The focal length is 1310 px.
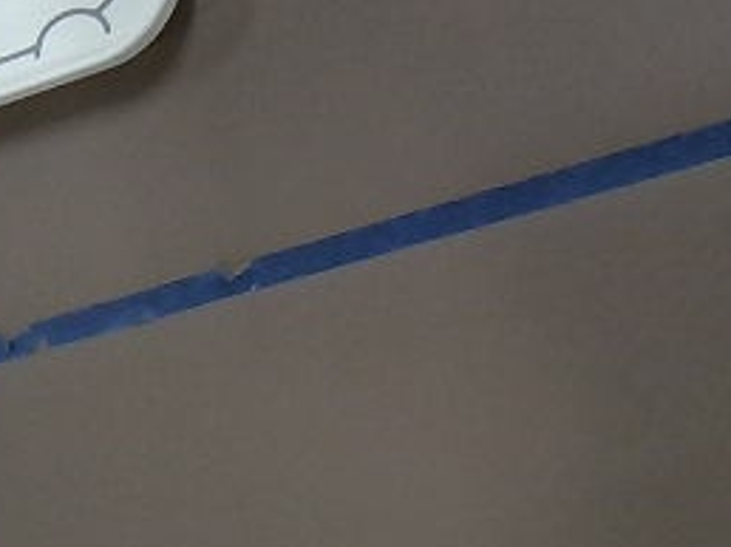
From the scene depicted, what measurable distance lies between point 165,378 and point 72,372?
3.3 centimetres

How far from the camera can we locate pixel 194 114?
411 millimetres

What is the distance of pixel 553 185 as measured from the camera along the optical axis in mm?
366

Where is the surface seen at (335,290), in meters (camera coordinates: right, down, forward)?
(-0.009, 0.005, 0.389)

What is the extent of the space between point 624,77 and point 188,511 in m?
0.182

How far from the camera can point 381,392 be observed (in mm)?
381

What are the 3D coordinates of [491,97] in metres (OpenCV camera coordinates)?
(0.036, -0.051, 0.375)

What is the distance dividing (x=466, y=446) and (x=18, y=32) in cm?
20.1

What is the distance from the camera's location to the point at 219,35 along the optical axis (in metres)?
0.409

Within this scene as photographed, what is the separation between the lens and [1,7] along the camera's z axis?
17.23 inches

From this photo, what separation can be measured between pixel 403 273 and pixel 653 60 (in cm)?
9.4

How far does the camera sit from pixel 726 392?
0.345 m

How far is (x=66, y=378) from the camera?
42.1cm

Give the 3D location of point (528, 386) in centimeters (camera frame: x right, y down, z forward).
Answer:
(4.6, 3.2, 36.5)

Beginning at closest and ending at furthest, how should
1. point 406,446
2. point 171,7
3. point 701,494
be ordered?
point 701,494 → point 406,446 → point 171,7

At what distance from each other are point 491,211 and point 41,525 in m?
0.174

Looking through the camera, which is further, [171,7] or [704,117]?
[171,7]

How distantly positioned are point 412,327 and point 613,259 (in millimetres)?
62

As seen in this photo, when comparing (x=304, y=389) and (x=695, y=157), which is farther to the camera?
(x=304, y=389)

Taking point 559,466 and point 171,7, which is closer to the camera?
point 559,466

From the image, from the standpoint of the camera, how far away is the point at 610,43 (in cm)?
36.3

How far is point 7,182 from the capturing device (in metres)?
0.434

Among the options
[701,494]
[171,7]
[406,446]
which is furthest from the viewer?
[171,7]
